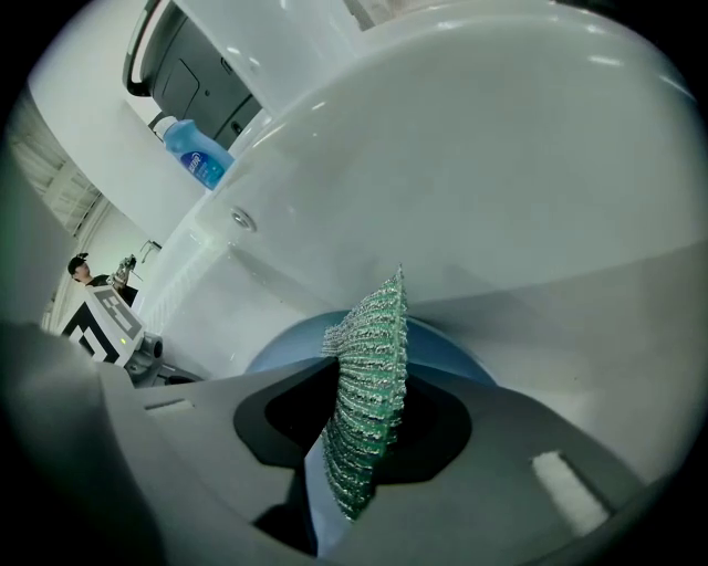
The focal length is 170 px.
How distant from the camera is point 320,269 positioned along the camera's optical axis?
0.383ft

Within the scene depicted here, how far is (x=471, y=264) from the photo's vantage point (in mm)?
53

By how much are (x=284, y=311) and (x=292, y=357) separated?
6.2 cm

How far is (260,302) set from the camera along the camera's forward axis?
20.9 centimetres

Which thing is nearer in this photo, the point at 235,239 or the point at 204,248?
the point at 235,239

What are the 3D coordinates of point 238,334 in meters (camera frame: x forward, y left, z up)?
(0.193, 0.158, -0.078)

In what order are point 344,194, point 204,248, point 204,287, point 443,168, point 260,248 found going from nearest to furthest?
point 443,168, point 344,194, point 260,248, point 204,287, point 204,248

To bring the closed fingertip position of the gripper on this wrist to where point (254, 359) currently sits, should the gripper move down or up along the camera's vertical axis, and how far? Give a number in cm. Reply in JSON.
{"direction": "down", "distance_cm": 3.5}

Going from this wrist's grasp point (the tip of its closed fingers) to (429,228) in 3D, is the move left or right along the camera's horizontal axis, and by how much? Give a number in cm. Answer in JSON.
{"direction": "right", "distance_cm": 3.1}

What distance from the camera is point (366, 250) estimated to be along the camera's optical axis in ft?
0.25

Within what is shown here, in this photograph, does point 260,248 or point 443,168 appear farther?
point 260,248

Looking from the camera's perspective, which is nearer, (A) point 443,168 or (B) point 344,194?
(A) point 443,168

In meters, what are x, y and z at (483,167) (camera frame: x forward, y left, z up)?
(0.029, -0.030, 0.025)

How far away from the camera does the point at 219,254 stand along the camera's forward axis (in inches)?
6.95

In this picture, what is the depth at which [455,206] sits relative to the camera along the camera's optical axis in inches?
1.59

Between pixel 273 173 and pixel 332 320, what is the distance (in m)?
0.12

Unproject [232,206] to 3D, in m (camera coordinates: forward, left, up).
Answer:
(0.103, 0.091, 0.053)

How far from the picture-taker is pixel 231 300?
18.7 cm

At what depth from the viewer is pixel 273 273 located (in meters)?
0.18

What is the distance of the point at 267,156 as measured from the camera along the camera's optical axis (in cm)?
5.6

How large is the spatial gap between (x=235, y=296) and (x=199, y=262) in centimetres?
9.9

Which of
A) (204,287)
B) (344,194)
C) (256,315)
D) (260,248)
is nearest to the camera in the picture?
(344,194)

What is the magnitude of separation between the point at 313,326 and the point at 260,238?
0.09 m

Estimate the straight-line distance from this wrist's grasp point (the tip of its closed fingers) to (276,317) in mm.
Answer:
127

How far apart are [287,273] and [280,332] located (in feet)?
0.25

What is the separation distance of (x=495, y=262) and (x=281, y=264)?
15.4cm

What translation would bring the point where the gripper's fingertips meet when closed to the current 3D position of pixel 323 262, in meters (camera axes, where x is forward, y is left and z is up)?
(0.001, 0.013, 0.063)
